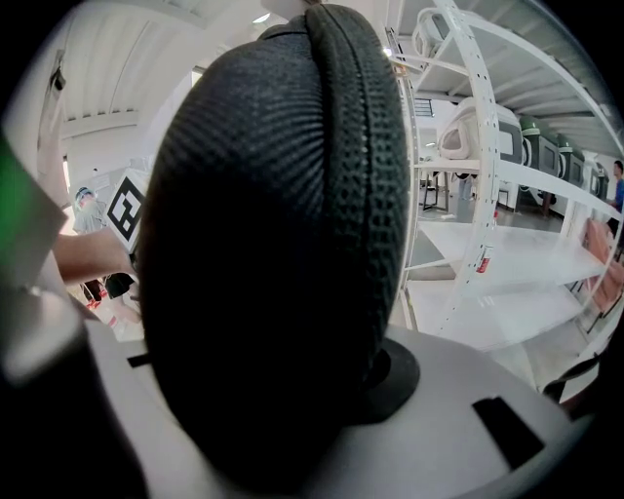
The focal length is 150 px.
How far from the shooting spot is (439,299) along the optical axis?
2.630 ft

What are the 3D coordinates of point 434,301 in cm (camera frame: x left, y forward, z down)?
(-84.1, 80.2, 39.0)

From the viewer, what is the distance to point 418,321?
731mm

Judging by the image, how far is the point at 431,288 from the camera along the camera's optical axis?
89.5 cm

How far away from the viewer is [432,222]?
78.0cm

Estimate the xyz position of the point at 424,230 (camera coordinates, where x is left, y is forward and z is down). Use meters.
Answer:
(-0.637, 0.712, -0.084)

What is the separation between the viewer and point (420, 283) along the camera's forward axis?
97.0 cm

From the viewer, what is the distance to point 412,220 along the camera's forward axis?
0.803m

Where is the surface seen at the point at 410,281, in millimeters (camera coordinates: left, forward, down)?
(-780, 1015, 285)

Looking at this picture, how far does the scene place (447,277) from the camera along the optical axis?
2.980 ft

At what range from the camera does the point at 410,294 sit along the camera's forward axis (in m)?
0.915

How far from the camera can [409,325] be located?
0.786m
